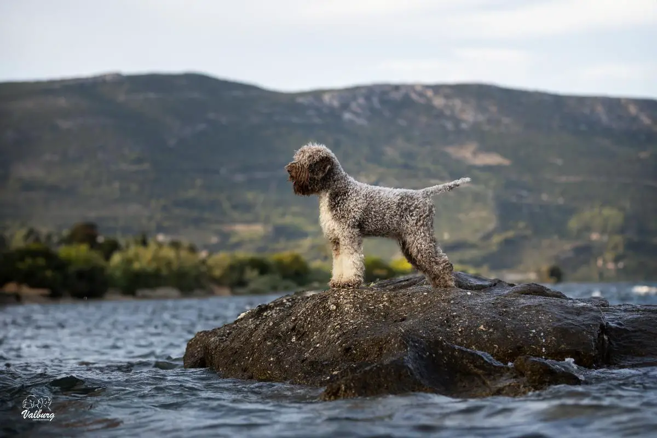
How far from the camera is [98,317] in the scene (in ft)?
202

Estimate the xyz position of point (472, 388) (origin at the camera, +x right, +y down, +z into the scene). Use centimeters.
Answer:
(211, 249, 1166)

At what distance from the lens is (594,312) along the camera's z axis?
13.4 m

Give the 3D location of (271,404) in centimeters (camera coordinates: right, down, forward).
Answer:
(-85, 275, 1176)

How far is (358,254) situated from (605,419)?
5111 mm

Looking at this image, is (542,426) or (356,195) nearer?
(542,426)

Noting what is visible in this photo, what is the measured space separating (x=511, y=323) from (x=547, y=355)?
2.59 feet

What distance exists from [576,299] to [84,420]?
9223 millimetres

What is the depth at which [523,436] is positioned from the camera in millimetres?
9352

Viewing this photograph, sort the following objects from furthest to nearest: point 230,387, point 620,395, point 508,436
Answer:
point 230,387, point 620,395, point 508,436

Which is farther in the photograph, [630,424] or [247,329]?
[247,329]

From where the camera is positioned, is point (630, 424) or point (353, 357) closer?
point (630, 424)

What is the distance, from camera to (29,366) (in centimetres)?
2016

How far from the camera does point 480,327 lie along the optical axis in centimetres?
1303

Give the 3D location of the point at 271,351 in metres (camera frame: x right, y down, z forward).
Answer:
(-1.02, 2.39, 14.29)

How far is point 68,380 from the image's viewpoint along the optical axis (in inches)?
578

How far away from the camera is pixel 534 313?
13289 mm

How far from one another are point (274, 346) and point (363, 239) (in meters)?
2.54

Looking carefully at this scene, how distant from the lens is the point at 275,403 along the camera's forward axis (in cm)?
1180

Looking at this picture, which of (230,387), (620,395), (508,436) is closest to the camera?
(508,436)

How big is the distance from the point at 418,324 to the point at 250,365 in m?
3.40

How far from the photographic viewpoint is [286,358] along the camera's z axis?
13.9 m

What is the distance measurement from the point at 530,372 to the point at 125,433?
19.0ft
